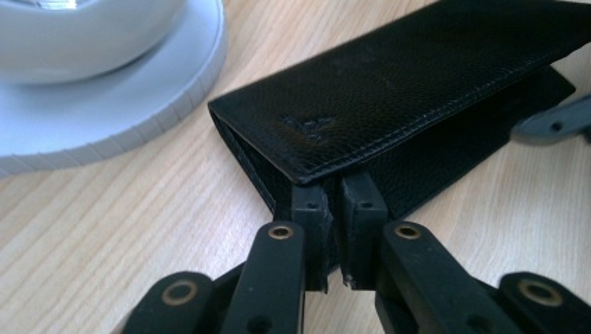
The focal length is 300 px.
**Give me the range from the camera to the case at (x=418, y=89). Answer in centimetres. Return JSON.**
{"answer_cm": 10.6}

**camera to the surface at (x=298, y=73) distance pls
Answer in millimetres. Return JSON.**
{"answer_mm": 141}

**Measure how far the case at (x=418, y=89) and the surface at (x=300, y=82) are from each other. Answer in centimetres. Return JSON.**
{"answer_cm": 4.9}

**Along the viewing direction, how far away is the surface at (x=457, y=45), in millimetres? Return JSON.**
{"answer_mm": 136}

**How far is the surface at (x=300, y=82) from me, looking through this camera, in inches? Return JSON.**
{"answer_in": 5.2}

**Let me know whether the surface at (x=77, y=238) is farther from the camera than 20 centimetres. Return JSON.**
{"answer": false}

